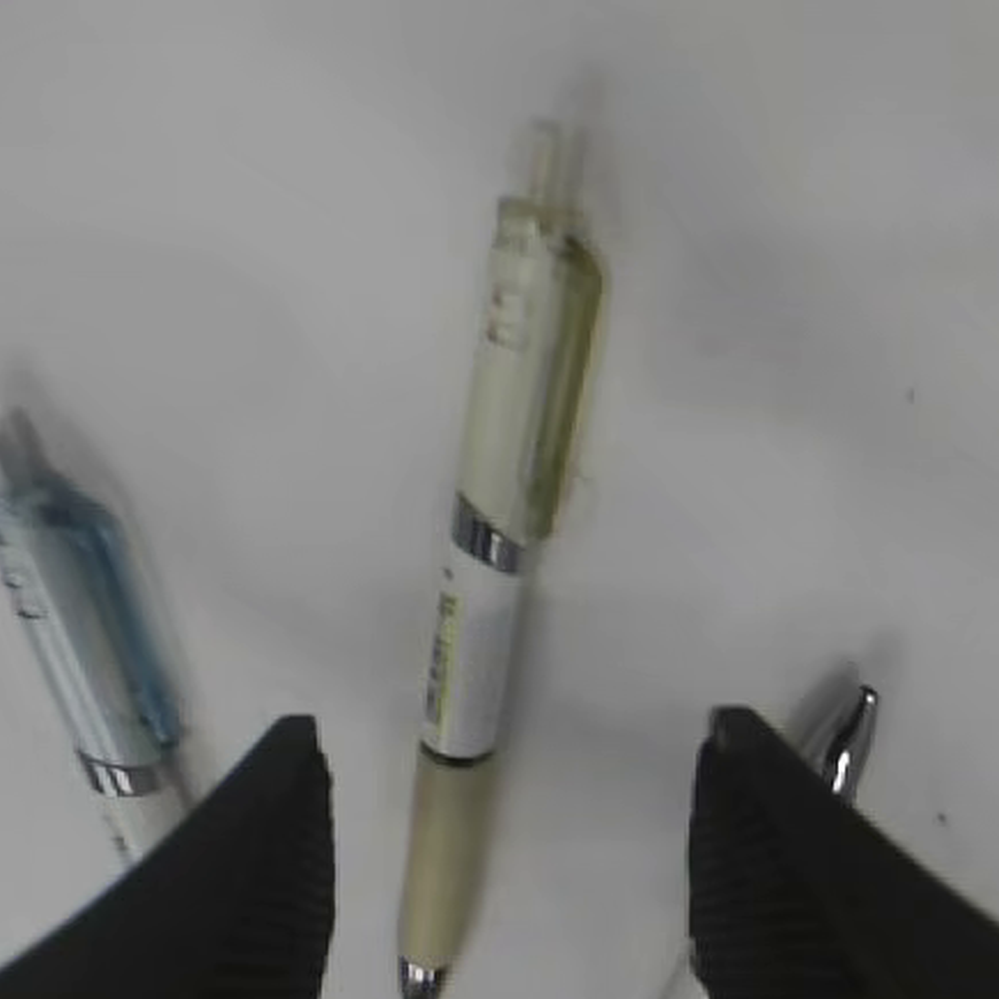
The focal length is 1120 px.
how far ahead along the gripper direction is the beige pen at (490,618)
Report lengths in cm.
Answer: 4.3
